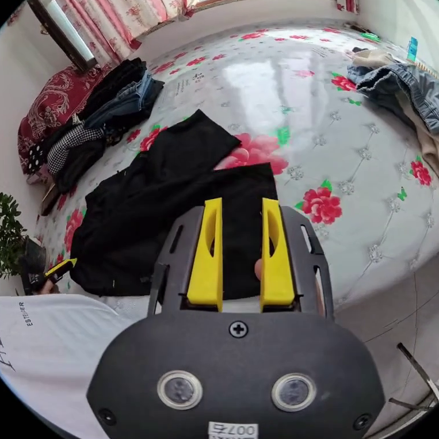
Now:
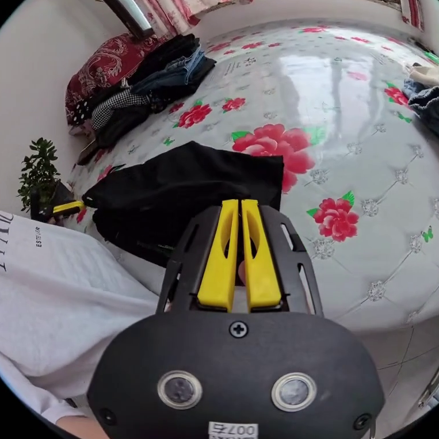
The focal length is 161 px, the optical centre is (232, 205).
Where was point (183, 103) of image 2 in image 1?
[140, 130]
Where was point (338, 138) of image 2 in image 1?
[301, 135]
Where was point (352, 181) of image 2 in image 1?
[325, 169]
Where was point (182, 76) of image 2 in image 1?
[135, 102]
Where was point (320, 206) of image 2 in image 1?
[305, 199]
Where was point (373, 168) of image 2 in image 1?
[339, 153]
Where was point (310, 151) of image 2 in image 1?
[281, 151]
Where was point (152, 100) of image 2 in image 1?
[106, 133]
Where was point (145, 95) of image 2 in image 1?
[99, 128]
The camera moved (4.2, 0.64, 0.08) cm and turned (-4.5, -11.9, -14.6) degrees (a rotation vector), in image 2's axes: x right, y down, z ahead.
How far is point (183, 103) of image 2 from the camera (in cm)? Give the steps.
Match in image 1: (140, 130)
Lens distortion: too large to triangulate
Depth by eye ≈ 56.6 cm
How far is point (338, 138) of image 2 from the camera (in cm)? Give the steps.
Match in image 1: (301, 135)
Lens distortion: too large to triangulate
Depth by eye ≈ 27.1 cm
